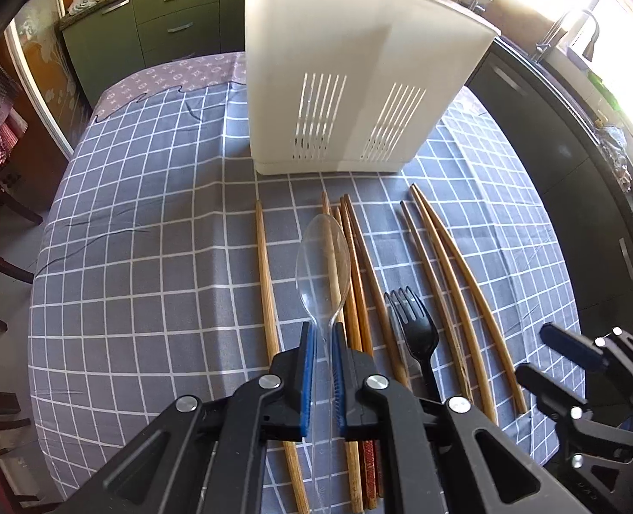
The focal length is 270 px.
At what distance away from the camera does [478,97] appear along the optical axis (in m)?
0.592

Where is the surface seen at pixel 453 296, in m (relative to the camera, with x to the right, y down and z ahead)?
(0.109, 0.031, 0.189)

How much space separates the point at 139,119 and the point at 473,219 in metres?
0.365

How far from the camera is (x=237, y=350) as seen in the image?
0.153m

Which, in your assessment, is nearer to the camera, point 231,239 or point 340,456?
point 340,456

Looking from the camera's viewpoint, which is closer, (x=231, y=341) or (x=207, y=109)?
(x=231, y=341)

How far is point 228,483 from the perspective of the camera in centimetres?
3.8

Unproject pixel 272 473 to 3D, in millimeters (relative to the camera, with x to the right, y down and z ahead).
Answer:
(-29, 137, 124)

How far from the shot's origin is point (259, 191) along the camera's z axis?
197 millimetres

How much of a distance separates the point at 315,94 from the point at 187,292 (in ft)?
0.485

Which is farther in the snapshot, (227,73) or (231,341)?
(227,73)

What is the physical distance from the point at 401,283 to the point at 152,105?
318mm

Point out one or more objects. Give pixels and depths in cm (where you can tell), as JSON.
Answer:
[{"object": "clear plastic spoon", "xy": [323, 260]}, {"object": "white slotted utensil holder", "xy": [358, 84], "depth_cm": 12.8}, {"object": "black plastic fork", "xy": [414, 324], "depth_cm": 16.5}]

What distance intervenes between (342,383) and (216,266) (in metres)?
0.125

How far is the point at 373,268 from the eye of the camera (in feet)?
0.603

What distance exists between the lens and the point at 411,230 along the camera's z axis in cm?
20.3

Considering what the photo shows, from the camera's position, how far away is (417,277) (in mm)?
190

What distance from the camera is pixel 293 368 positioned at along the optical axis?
0.086 meters
